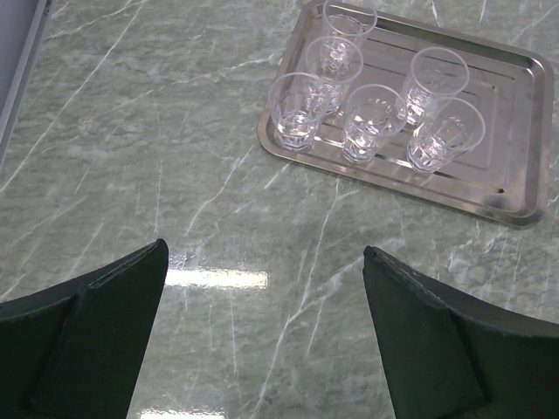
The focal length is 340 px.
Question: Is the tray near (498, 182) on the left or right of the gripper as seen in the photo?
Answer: right

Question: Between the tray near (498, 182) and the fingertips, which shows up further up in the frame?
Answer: the tray near (498, 182)

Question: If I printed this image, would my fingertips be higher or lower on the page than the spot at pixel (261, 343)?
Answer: higher

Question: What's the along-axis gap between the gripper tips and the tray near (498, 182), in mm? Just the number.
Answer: 208

